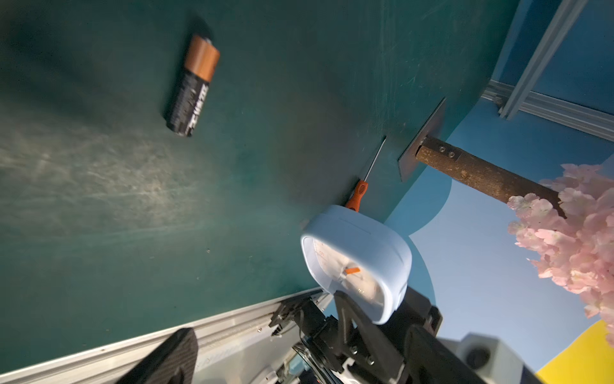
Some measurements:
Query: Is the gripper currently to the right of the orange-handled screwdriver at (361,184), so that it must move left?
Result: No
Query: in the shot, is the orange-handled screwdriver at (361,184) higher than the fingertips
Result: Yes
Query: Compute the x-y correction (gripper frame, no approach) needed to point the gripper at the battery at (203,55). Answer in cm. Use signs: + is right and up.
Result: (-5.3, 10.4)
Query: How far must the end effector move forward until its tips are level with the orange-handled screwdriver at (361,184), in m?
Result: 0.273
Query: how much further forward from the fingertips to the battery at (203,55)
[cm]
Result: 7.3
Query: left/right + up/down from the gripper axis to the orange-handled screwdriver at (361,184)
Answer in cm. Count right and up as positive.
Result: (9.8, -4.4)
